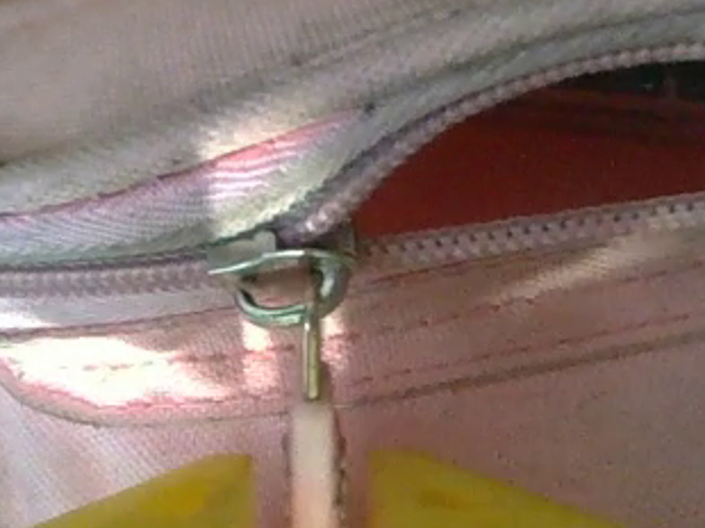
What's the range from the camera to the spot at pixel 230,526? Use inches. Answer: 3.0 in.
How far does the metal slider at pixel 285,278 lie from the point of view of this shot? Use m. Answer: 0.099 m.
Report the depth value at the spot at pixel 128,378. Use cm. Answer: 10.3 cm.
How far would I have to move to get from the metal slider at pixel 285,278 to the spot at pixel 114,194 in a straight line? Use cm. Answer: 2.2 cm.
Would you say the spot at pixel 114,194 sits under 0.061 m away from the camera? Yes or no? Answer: No.
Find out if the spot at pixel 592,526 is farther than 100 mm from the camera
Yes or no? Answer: No.
